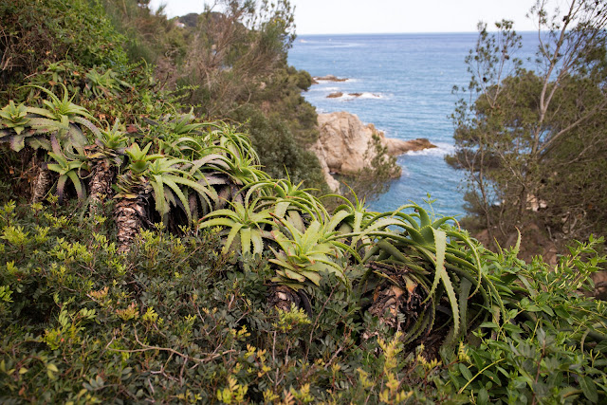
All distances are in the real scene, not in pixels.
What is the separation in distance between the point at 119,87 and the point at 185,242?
8.50 feet

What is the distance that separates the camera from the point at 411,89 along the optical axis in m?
54.8

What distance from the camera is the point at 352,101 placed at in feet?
146

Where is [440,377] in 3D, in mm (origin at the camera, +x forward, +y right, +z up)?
(1346, 521, -663)

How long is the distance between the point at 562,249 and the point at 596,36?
16.3ft

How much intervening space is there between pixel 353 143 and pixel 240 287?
68.9 feet

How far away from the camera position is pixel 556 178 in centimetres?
904

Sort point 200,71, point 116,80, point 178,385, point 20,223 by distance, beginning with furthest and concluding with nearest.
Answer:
1. point 200,71
2. point 116,80
3. point 20,223
4. point 178,385

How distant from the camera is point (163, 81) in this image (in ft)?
17.5

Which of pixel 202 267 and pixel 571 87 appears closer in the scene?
pixel 202 267

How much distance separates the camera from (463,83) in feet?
181

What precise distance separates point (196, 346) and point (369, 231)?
3.01ft

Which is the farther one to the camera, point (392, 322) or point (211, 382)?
point (392, 322)

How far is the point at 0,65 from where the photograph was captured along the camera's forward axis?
10.5ft

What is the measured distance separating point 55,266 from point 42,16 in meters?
3.32

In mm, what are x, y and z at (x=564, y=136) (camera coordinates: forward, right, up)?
(9477, 6991, 1776)

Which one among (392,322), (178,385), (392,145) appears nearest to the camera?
(178,385)

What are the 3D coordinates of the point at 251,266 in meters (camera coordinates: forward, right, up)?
(1.63, -0.24, -0.29)

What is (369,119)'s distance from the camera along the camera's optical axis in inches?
1439

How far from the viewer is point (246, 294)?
1.53 m

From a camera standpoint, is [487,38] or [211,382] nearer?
[211,382]

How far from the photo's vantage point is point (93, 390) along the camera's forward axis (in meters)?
0.95

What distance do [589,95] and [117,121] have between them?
10494 mm
